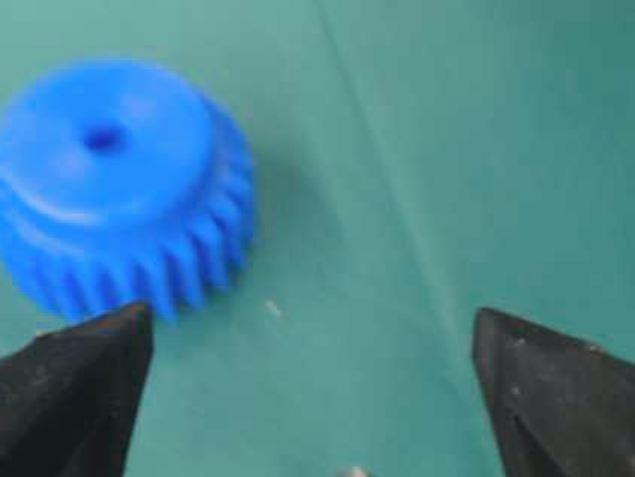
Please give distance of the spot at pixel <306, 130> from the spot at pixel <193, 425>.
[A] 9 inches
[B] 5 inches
[B]
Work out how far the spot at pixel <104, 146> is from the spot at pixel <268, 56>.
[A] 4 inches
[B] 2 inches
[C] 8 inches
[A]
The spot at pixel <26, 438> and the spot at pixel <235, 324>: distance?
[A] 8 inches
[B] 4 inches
[A]
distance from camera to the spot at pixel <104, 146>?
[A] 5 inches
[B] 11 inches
[B]
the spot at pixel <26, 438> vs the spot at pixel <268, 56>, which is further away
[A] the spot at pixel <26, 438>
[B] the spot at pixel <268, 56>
[B]
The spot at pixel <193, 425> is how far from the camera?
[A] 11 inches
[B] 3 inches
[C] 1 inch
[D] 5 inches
[A]
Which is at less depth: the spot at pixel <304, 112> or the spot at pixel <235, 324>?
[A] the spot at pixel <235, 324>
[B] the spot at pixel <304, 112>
[A]
